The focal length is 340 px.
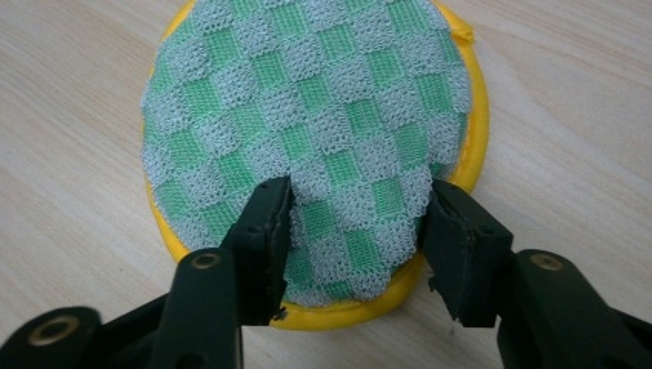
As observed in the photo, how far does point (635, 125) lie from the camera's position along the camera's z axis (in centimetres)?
11.7

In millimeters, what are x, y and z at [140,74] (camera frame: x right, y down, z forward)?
(-81, -48, 146)

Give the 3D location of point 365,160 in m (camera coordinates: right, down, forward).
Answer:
(0.011, -0.007, 0.096)

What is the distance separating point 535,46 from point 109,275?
190mm

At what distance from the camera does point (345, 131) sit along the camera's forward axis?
0.10m

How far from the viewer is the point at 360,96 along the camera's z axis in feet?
0.32

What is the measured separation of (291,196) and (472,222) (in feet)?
0.14

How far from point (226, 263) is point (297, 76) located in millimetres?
59

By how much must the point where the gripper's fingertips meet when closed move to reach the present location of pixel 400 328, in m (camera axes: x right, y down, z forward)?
(0.018, 0.044, 0.005)

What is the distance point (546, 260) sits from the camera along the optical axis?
65 mm

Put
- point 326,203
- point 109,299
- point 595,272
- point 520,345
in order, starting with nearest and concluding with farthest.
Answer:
point 520,345 → point 326,203 → point 595,272 → point 109,299

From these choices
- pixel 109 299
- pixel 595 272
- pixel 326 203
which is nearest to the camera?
pixel 326 203

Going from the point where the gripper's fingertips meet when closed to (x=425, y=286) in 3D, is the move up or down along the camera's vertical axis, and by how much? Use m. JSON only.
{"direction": "down", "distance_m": 0.030}

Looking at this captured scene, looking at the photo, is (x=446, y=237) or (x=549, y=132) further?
(x=549, y=132)

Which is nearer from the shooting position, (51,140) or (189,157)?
(189,157)

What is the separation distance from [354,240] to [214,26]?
76 millimetres

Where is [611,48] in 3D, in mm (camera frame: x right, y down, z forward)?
(105, -50, 122)

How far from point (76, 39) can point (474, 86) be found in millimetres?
175

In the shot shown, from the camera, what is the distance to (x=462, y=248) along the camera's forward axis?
2.72 inches

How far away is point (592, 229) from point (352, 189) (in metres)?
0.09

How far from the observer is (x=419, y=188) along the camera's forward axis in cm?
8.5

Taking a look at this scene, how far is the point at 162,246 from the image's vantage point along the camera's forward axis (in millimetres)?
133

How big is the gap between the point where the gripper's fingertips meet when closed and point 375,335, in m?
0.05

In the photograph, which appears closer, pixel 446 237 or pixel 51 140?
pixel 446 237

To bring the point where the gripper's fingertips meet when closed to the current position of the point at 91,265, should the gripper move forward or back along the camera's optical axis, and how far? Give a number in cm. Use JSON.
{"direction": "forward", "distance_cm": 2.4}

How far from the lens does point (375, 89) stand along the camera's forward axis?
0.318 feet

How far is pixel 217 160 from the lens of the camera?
3.93 inches
